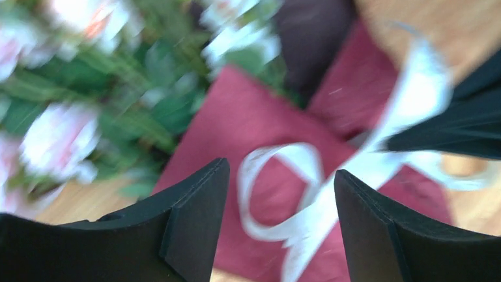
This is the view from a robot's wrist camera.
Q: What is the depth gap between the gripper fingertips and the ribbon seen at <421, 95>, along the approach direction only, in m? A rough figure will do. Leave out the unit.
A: 0.04
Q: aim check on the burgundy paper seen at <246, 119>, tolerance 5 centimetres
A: no
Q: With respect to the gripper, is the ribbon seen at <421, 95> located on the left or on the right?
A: right
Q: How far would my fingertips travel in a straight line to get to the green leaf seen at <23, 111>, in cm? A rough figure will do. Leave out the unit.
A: 25
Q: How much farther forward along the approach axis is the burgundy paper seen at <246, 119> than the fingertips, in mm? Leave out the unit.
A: 91
